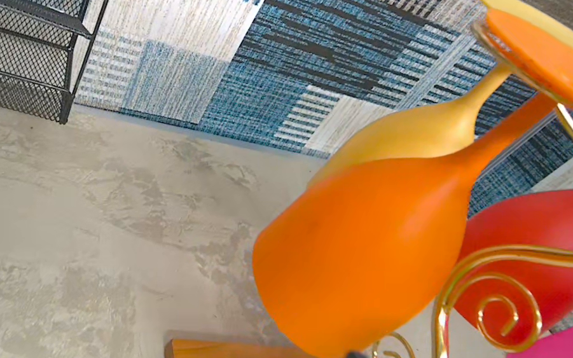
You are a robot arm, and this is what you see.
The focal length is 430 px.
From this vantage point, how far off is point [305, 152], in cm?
Depth: 81.0 centimeters.
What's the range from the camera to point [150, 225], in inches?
I'd estimate 18.7 inches.
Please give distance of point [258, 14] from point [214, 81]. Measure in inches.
Looks like 4.3 inches.
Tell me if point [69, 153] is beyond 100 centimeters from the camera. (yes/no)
no
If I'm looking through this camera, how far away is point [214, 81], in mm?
About 619 millimeters from the camera.
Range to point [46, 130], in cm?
46.3 centimeters, roughly.
